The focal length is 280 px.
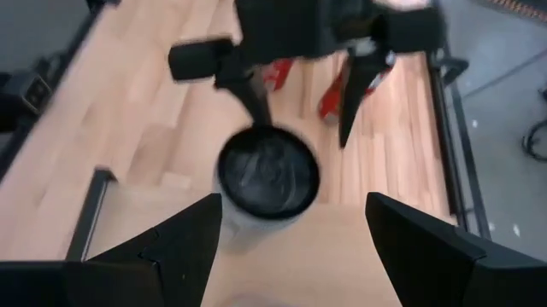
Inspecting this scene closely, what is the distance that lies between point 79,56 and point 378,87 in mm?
586

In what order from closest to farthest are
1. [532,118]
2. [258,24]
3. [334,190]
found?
[258,24] < [334,190] < [532,118]

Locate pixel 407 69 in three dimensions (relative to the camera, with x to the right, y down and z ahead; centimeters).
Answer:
(32.7, -20.8, 66.2)

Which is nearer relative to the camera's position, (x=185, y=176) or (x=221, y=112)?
(x=185, y=176)

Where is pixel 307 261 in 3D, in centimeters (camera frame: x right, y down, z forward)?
(3.6, 10.8, 28.1)

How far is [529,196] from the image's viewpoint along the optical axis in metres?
1.73

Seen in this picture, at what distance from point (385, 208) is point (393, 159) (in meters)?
0.49

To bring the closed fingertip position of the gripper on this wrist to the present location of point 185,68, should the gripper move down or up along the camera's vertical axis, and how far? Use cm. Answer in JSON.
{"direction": "up", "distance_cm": 8.2}

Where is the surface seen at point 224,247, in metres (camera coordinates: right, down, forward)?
(-0.046, 0.089, 0.268)

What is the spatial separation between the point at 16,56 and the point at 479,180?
212.9 centimetres

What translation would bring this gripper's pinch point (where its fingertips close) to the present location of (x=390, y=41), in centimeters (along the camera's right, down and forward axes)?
(6.5, -9.2, 6.7)

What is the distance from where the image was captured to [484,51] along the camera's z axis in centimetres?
228.2

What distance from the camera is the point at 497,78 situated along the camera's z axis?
85.58 inches

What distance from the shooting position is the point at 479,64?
2.19 metres

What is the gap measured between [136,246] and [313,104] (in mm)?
515

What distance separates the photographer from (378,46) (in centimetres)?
19.1

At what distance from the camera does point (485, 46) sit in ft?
7.62

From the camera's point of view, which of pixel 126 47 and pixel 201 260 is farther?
pixel 126 47

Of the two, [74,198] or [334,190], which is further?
[334,190]

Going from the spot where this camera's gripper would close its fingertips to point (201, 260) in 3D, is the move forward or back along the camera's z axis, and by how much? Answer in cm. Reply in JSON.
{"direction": "back", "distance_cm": 2.6}

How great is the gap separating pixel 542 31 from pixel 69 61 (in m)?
3.78

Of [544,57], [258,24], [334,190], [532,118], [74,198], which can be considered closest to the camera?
[258,24]

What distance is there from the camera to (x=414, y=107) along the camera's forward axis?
0.61 meters

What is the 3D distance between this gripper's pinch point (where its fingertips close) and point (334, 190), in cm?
39.0

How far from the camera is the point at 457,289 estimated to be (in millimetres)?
61

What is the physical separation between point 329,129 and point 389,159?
0.434 ft

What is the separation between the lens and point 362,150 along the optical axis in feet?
1.75
